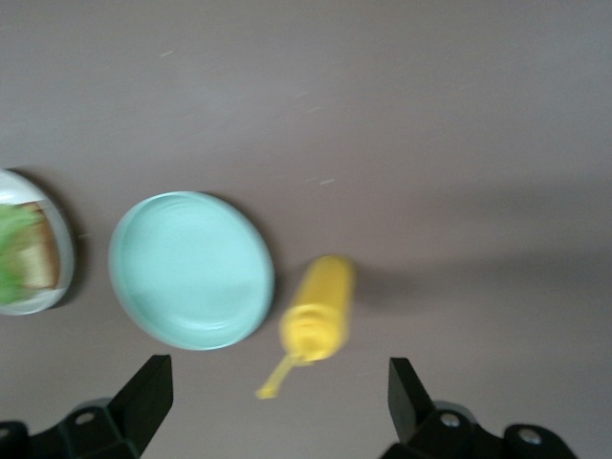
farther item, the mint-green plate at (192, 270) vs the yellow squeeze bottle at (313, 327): The mint-green plate
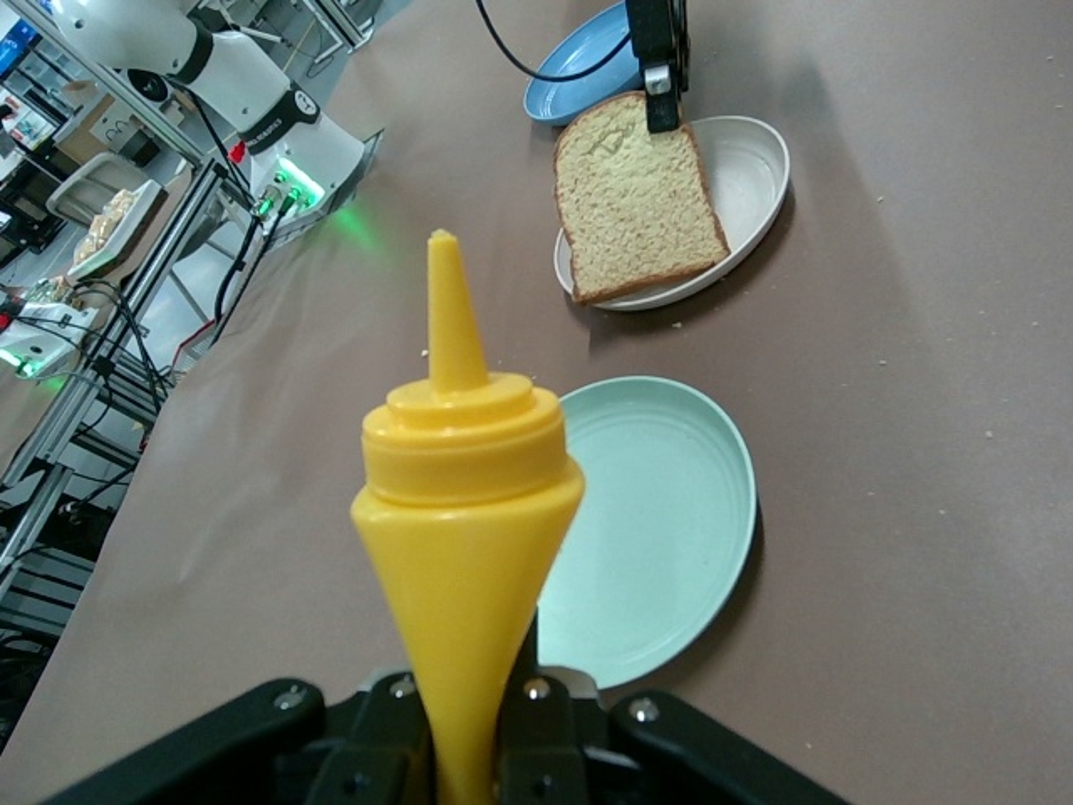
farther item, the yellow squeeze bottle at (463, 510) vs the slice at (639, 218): The slice
